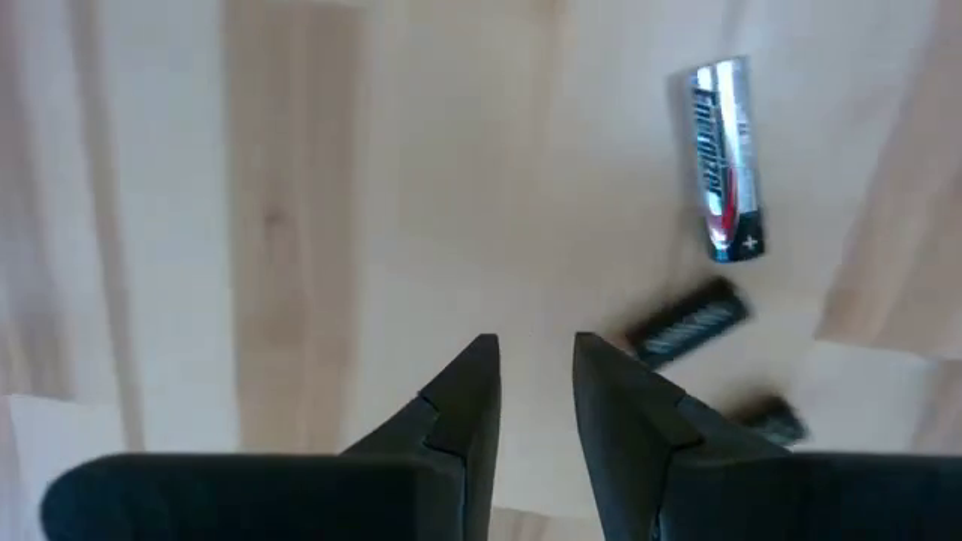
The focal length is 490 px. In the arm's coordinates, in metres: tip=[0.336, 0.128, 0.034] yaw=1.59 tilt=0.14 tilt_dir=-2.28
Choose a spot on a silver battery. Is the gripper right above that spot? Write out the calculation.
Silver battery: at (722, 163)
Going straight down, the gripper lands at: (535, 304)
Offset right in the image ≈ 0.048 m
Offset up in the image ≈ 0.041 m
Image right, in the arm's axes = (cos(yaw), sin(yaw)) = (cos(1.59), sin(1.59)) = (-0.019, 1.000)
Image up, in the arm's axes = (-sin(yaw), cos(yaw)) = (-1.000, -0.019)
Move = offset right × image right + offset up × image up = 0.048 × (-0.019, 1.000) + 0.041 × (-1.000, -0.019) = (-0.042, 0.047) m
Goal = tip + move = (0.336, 0.128) + (-0.042, 0.047) = (0.294, 0.175) m
Distance to move = √((-0.042)² + 0.047²) = 0.063 m
Lined up (within 0.02 m)? 0.063 ≥ 0.02, so no
